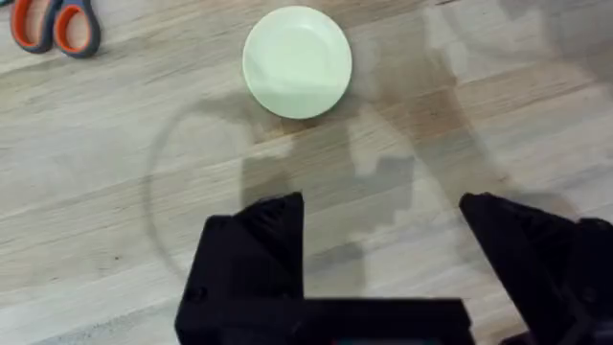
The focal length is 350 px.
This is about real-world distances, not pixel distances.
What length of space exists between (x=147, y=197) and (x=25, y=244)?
135mm

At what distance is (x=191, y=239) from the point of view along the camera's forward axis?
1.261 feet

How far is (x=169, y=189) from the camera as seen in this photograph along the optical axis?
0.38 metres

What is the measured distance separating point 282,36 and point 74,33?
207mm

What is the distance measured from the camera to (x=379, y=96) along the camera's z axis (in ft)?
1.27

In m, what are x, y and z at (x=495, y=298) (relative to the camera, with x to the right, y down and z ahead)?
(0.236, 0.151, 0.429)

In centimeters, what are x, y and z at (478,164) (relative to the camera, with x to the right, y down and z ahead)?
(20.3, -1.4, 40.6)

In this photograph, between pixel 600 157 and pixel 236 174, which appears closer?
pixel 236 174

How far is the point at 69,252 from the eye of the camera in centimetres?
37.3

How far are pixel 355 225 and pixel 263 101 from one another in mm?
173

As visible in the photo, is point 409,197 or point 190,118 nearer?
point 190,118

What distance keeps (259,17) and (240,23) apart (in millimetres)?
20

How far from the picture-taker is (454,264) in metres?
0.42

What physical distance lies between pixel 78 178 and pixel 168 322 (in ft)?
0.61

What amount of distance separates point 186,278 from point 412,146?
0.966 feet

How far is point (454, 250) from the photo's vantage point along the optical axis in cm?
41.6

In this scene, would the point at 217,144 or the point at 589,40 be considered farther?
the point at 589,40

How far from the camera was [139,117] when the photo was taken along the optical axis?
364mm

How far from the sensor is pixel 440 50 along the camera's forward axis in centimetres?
38.7

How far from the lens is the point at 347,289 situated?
40.9 centimetres

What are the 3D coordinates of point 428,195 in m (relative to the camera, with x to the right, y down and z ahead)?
(0.145, 0.023, 0.405)
